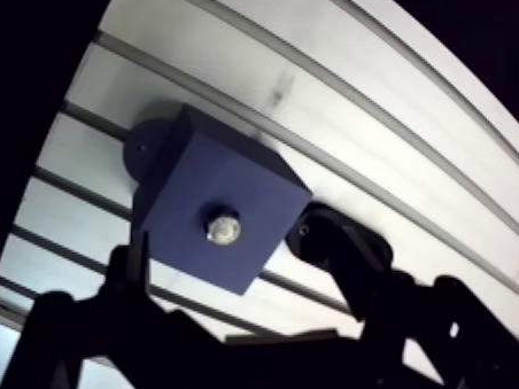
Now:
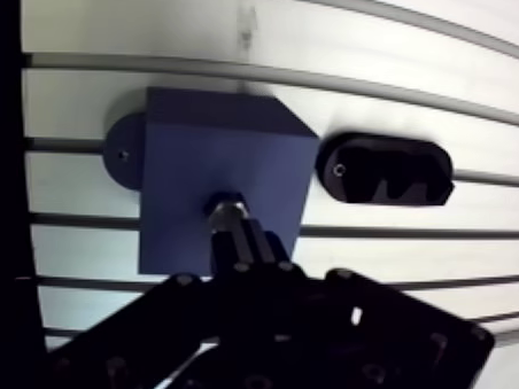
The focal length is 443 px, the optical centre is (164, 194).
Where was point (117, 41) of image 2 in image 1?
[178, 56]
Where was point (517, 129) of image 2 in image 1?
[453, 252]
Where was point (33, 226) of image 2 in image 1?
[33, 178]
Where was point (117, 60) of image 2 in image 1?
[169, 70]
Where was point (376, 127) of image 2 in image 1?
[344, 208]
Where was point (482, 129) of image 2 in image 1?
[426, 241]
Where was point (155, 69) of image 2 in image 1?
[196, 91]
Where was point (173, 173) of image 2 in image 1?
[197, 178]
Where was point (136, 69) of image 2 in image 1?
[181, 84]
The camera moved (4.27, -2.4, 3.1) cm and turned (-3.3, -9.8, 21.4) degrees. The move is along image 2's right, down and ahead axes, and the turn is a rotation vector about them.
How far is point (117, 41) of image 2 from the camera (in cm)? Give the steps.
In image 1: (178, 56)
Lens distortion: too large to triangulate
Depth ≈ 22.6 cm
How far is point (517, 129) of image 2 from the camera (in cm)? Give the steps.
In image 1: (453, 252)
Lens distortion: too large to triangulate
Depth ≈ 25.3 cm
